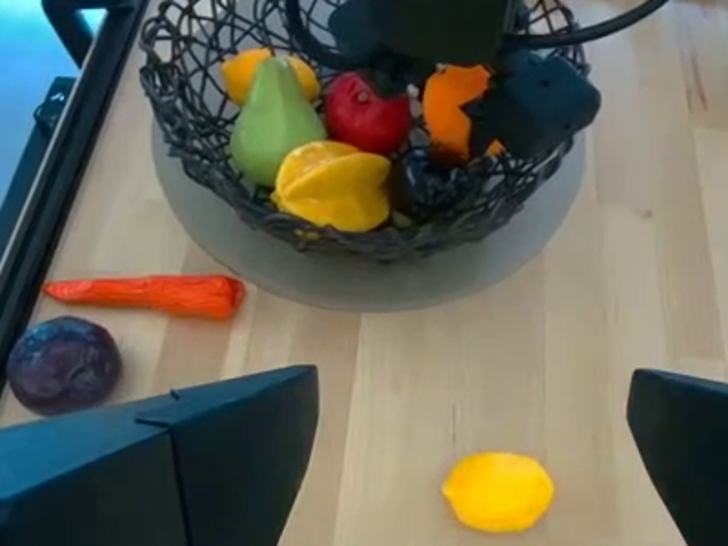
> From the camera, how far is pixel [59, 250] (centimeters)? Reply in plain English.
Pixel [59, 250] appears at a camera distance of 48.6 centimeters.
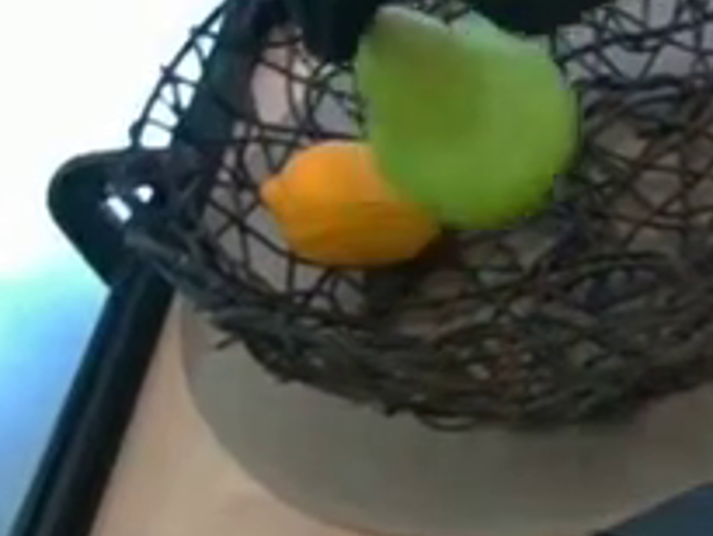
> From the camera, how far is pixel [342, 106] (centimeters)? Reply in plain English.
Pixel [342, 106] appears at a camera distance of 64.6 centimeters.
